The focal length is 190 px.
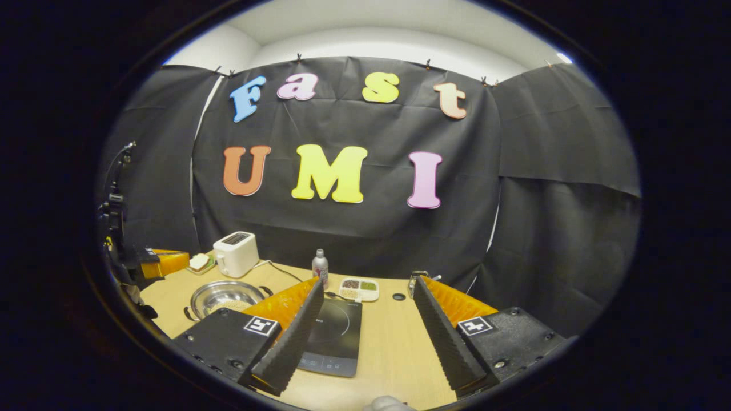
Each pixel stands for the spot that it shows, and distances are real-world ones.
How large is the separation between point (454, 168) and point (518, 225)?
0.465 m

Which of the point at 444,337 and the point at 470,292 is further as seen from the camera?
the point at 470,292

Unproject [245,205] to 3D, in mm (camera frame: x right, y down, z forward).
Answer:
(-684, -33, 883)

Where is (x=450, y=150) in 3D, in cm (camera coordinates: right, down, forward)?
(42.3, -34.7, 83.9)

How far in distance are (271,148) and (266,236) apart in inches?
21.41

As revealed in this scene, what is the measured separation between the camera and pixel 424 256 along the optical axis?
905 mm

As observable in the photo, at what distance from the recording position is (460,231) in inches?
34.50

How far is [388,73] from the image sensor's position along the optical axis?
0.829 m

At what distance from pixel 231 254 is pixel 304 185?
1.684 ft

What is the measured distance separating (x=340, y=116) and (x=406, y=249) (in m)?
0.853

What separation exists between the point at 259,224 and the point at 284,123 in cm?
64.2

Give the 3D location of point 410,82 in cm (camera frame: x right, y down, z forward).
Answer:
(25.2, -86.3, 83.4)

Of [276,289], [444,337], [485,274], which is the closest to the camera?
[444,337]

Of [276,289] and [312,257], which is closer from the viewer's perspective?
[276,289]

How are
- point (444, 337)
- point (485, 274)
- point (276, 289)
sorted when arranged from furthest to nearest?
point (485, 274)
point (276, 289)
point (444, 337)

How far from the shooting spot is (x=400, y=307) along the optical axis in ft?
1.956

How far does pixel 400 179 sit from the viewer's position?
876mm

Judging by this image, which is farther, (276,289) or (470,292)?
(470,292)

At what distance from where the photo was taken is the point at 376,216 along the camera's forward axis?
2.933 ft

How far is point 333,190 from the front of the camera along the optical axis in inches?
35.03

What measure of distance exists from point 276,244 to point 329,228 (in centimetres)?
32.5

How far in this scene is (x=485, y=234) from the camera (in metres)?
0.860

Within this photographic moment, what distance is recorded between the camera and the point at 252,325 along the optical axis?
0.059m
